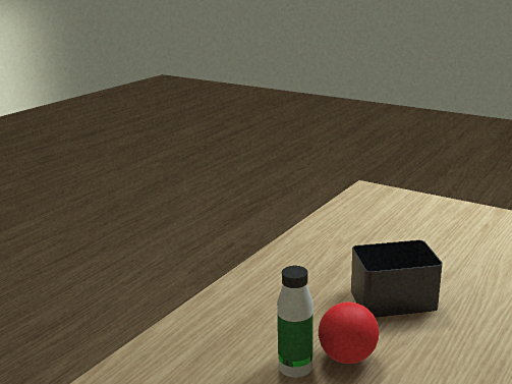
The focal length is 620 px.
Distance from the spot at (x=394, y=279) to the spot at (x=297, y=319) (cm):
19
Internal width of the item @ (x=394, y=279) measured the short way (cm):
8
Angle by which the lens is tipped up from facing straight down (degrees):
68
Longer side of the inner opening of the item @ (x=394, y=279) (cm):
11
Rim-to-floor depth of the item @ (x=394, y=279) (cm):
7
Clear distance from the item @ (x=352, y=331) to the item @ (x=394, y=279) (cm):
6
